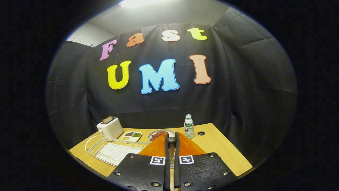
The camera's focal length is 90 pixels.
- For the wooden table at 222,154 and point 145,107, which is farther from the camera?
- point 145,107
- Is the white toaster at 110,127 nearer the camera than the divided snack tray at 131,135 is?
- yes
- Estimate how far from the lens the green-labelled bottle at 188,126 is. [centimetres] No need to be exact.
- 51 cm
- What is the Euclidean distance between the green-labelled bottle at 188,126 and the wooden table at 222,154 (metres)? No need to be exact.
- 0.29 m
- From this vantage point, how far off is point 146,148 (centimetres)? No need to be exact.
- 8 cm
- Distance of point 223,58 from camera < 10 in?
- no
